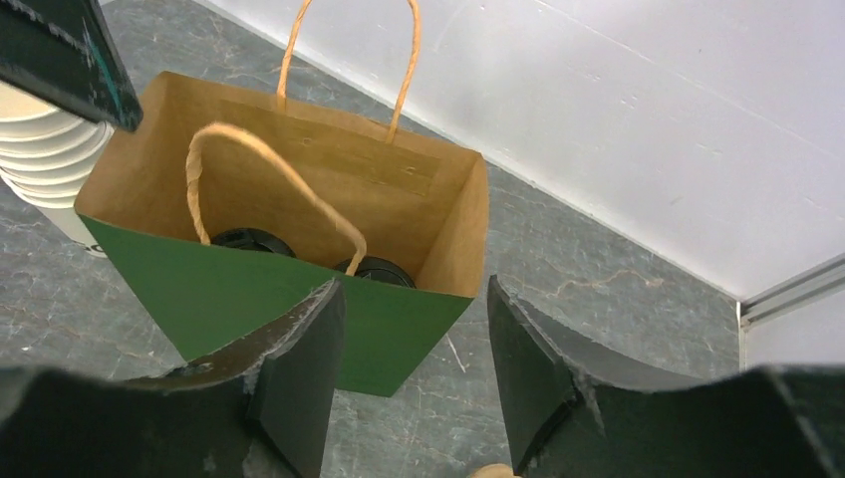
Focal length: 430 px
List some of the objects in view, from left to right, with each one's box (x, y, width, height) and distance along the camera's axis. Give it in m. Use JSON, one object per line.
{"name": "white paper cup", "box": [0, 119, 99, 36], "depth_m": 0.321}
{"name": "white paper cup", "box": [0, 123, 113, 56], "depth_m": 0.342}
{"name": "white paper cup", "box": [3, 177, 103, 80], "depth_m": 0.377}
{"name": "green paper bag", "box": [75, 72, 413, 324], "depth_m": 0.346}
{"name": "black round lid", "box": [211, 228, 85, 30], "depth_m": 0.372}
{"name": "black round lid", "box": [334, 256, 82, 33], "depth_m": 0.384}

